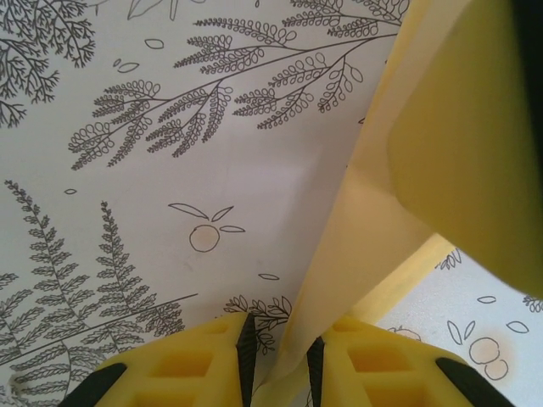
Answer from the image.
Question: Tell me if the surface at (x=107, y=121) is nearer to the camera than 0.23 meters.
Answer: yes

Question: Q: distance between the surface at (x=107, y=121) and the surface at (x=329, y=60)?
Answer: It comes to 0.067 meters.

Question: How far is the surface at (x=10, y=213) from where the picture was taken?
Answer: About 0.094 meters from the camera.

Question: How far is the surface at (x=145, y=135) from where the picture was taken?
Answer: It's 0.095 meters away.

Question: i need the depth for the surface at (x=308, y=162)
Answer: Around 0.095 meters.

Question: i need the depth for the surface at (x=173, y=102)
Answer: Depth: 0.095 meters.

